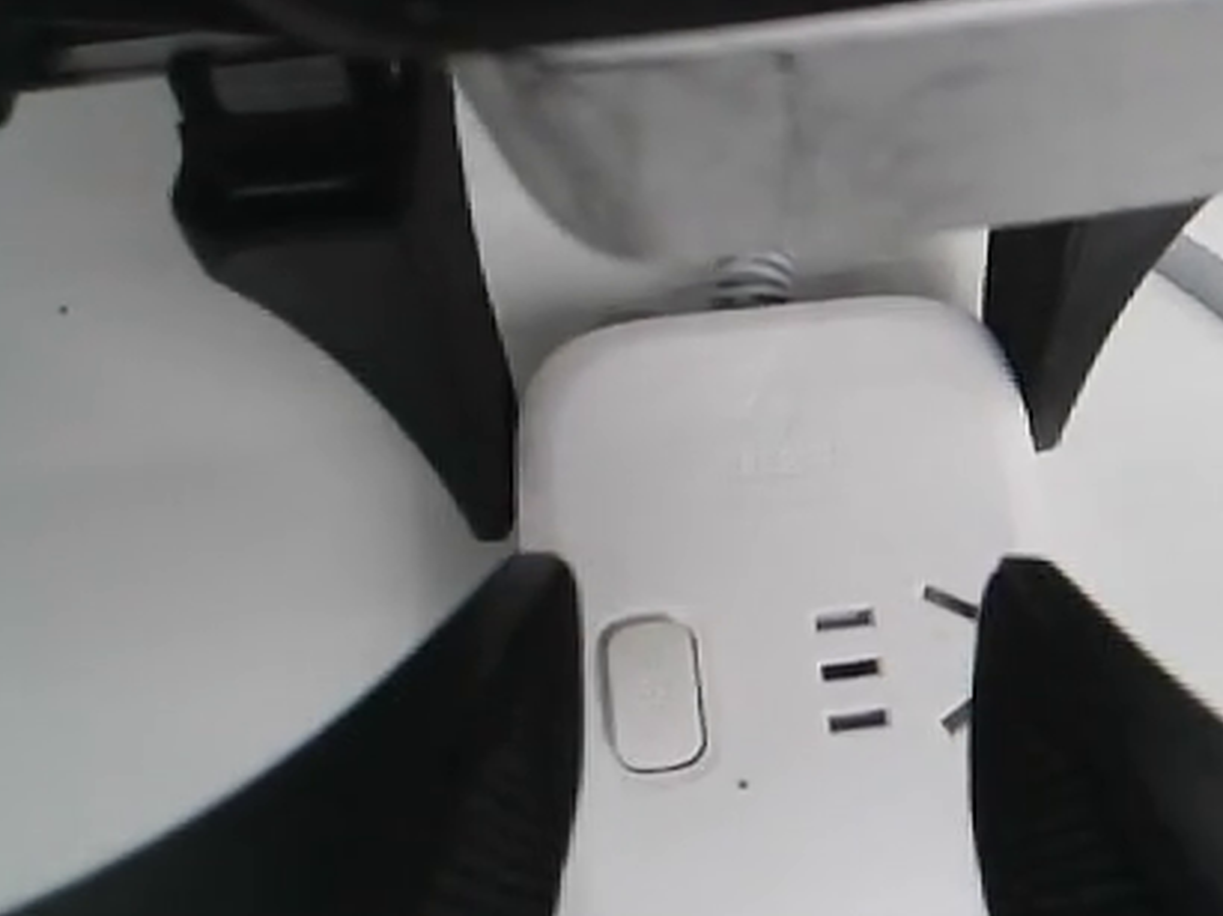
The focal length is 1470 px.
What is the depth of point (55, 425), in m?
0.222
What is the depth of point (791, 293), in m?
0.220
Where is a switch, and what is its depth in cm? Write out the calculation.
Location: (654, 693)
Edge pixels: (644, 617), (660, 772)
Size in pixels = sqrt((660 - 644)**2 + (772 - 617)**2) = 156 px
Actual size ~ 1.9 cm
Depth = focal length * actual size / size in pixels = 1470 * 1.9 / 156 = 17.9 cm
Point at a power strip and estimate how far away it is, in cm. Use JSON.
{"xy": [780, 493], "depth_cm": 19.5}
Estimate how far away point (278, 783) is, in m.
0.080
